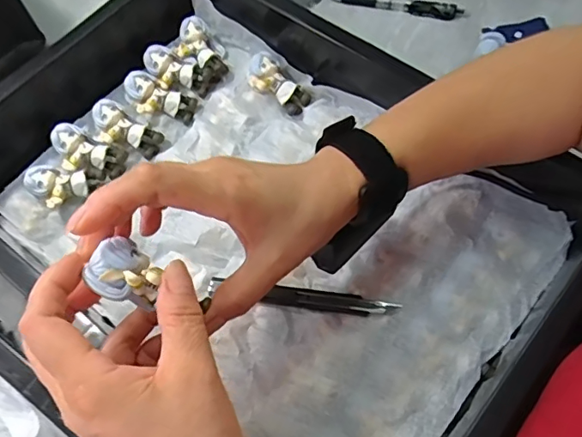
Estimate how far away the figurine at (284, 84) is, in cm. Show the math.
Edges: (251, 61), (307, 106)
Physical size ≈ 6.5 cm
Size in the image = √((307 - 251)² + (106 - 61)²) = 72 px
Focal length ≈ 500 px
Depth = focal length × physical size / size in the image = 500 × 6.5 / 72 = 45.1 cm
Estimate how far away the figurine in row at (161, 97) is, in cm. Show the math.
Edges: (123, 83), (194, 115)
Physical size ≈ 7.2 cm
Size in the image = √((194 - 123)² + (115 - 83)²) = 78 px
Depth = focal length × physical size / size in the image = 500 × 7.2 / 78 = 46.2 cm
